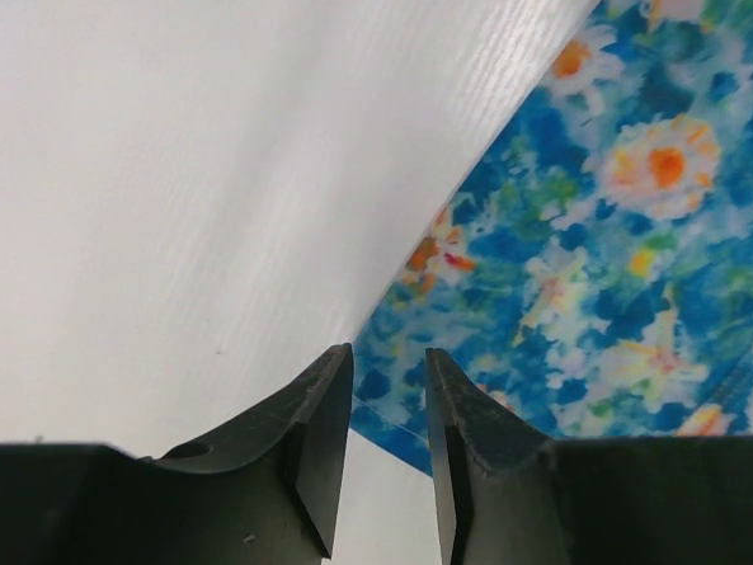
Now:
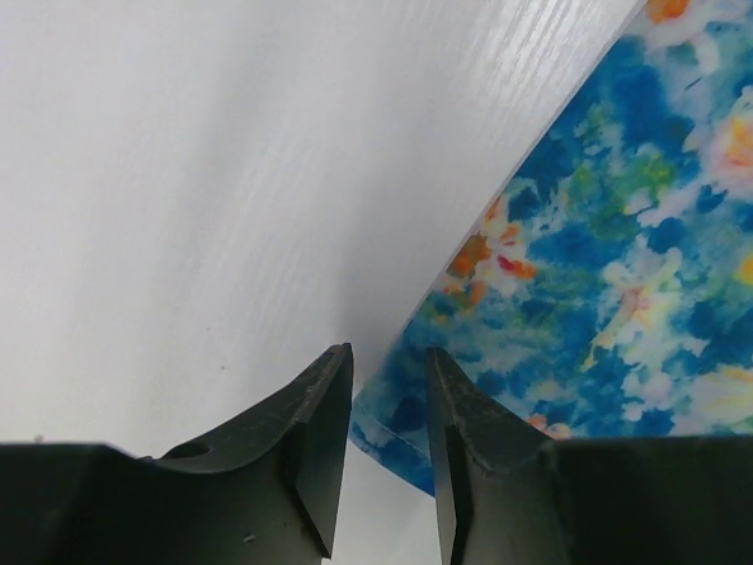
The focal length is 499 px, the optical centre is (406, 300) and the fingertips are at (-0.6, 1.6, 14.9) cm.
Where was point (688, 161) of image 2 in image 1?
[586, 180]
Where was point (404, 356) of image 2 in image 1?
[370, 336]
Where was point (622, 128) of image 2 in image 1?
[536, 154]
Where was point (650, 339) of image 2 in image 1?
[566, 320]
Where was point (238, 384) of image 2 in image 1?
[231, 366]
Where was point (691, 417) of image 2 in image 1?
[600, 383]
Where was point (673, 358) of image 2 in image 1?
[585, 336]
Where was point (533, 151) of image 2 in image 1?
[471, 172]
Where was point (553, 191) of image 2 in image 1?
[486, 201]
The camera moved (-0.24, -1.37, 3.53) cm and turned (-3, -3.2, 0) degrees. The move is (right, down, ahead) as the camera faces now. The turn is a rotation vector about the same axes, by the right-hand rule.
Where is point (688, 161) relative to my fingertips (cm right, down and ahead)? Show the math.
Same point in image 1: (586, 180)
Lens distortion: small
Corrected for the turn = (586, 180) rotated by (3, 3.2, 0) degrees = (621, 149)
Parallax in x = 621 − 688 = -67 px
Pixels from centre = 621 − 406 = 215 px
Depth = (focal length × move right − pixels from centre × move ahead) ÷ parallax = (499 × (-0.24) − 215 × 3.53) ÷ (-67) = (-119.76 − 758.95) ÷ (-67) = -878.71 ÷ (-67) = 13.1 cm
Right of the camera = (x − centre x) × depth ÷ focal length = (688 − 406) × 13.1 ÷ 499 = 7.4 cm
Down from the camera = (y − centre y) × depth ÷ focal length = (161 − 300) × 13.1 ÷ 499 = -3.6 cm
From the fingertips = (right, down, depth) − fingertips = (7.4, -3.6, 13.1) − (-0.6, 1.6, 14.9) = (8.0, -5.2, -1.8) cm
Would closing now pinch that exact spot? no
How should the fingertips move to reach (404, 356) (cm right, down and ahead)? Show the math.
Same point in image 1: (370, 336)
Lens distortion: small
Corrected for the turn = (370, 336) rotated by (3, 3.2, 0) degrees = (398, 310)
Parallax in y = 310 − 356 = -46 px
Pixels from centre = 310 − 300 = 10 px
Depth = (focal length × move down − pixels from centre × move ahead) ÷ parallax = (499 × (-1.37) − 10 × 3.53) ÷ (-46) = (-683.63 − 35.3) ÷ (-46) = -718.93 ÷ (-46) = 15.6 cm
Right of the camera = (x − centre x) × depth ÷ focal length = (404 − 406) × 15.6 ÷ 499 = -0.1 cm
Down from the camera = (y − centre y) × depth ÷ focal length = (356 − 300) × 15.6 ÷ 499 = 1.8 cm
From the fingertips = (right, down, depth) − fingertips = (-0.1, 1.8, 15.6) − (-0.6, 1.6, 14.9) = (0.5, 0.2, 0.7) cm
Would closing now pinch that exact spot? yes
